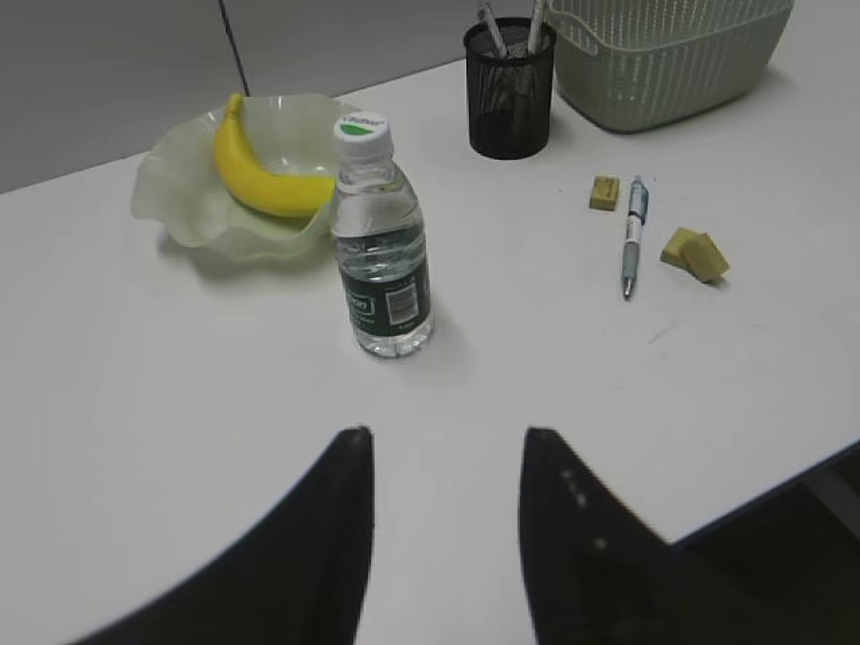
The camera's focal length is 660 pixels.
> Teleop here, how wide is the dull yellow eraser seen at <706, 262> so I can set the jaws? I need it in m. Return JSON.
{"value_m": 0.026}
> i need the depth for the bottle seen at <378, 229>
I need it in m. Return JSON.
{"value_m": 0.385}
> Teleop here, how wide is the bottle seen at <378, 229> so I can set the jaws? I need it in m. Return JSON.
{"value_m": 0.053}
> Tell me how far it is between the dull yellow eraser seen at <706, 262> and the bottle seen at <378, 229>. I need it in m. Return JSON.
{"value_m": 0.248}
